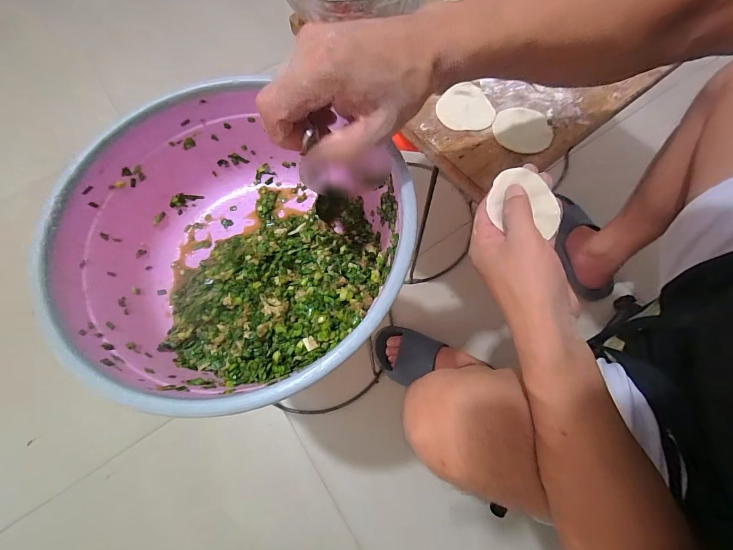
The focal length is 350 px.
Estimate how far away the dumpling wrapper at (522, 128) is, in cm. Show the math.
Edge pixels: (491, 130), (553, 130)
True size ≈ 7.0 cm
Size in pixels = 553 − 491 = 62 px
Distance from the camera = focal length × true size / size in pixels = 350 × 7.0 / 62 = 39.5 cm
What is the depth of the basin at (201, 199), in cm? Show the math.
Edge pixels: (36, 244), (415, 244)
True size ≈ 34.9 cm
Size in pixels = 415 − 36 = 379 px
Distance from the camera = focal length × true size / size in pixels = 350 × 34.9 / 379 = 32.2 cm
